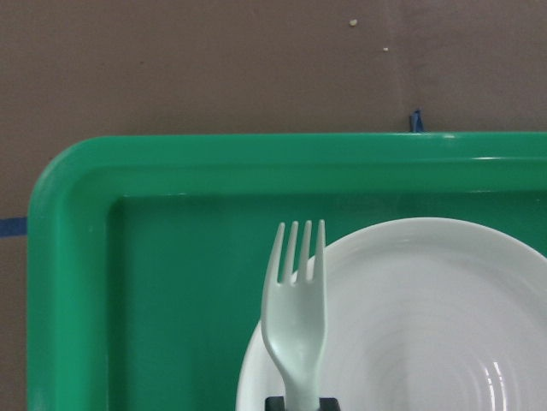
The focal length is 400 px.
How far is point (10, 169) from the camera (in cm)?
20.9
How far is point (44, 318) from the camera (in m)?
0.166
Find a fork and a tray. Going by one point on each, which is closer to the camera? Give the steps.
Fork: at (295, 307), depth ≈ 14.8 cm
Tray: at (67, 257), depth ≈ 17.5 cm
Depths: 14.8 < 17.5
Closer to the camera: fork
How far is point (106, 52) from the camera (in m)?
0.216
